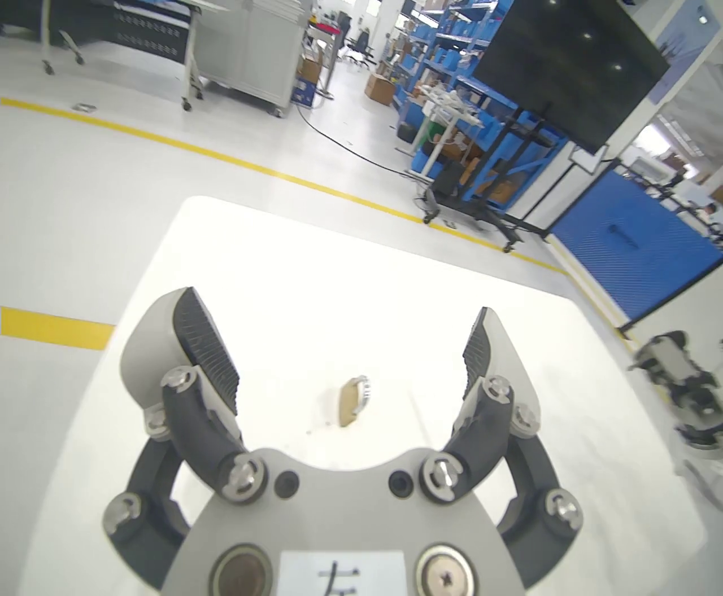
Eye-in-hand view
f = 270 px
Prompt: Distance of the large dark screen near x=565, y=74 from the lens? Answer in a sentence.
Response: The camera is 1.66m from the large dark screen near x=565, y=74.

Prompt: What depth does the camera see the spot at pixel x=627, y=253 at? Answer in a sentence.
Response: It's about 2.45m away.

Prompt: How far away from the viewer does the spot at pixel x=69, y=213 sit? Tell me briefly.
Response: Roughly 1.11m from the viewpoint.

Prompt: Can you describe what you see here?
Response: My open two-fingered gripper is above a white table with a small tan and silvery object on it, in a bright workshop with a large screen, blue shelving and yellow floor lines.

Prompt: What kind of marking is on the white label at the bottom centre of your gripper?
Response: A black Chinese character

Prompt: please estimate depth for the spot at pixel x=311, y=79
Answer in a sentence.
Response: The depth is 2.94m.

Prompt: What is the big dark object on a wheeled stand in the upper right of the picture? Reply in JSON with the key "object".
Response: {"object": "display screen"}

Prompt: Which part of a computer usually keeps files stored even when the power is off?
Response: The hard drive or SSD

